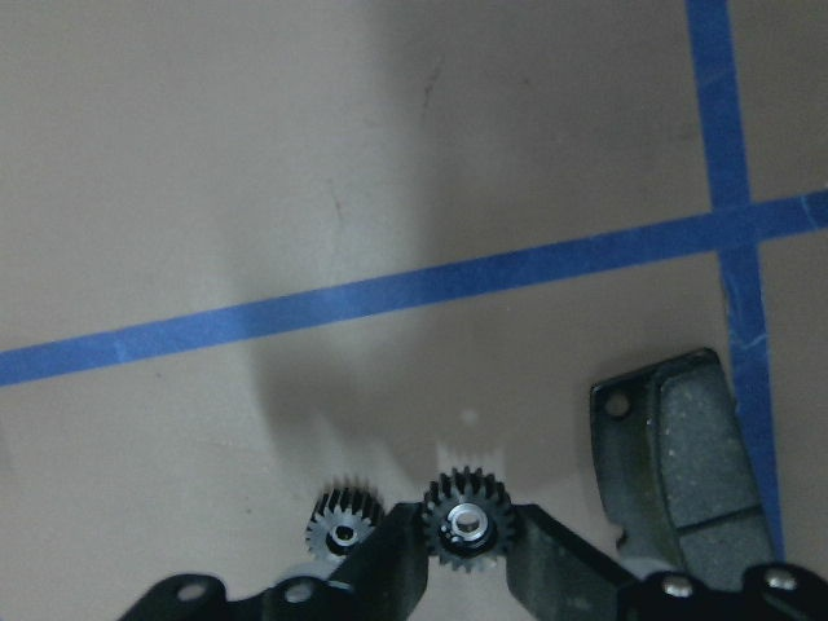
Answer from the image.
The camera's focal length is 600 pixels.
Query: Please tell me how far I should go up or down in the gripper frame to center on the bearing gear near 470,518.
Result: 1.1cm up
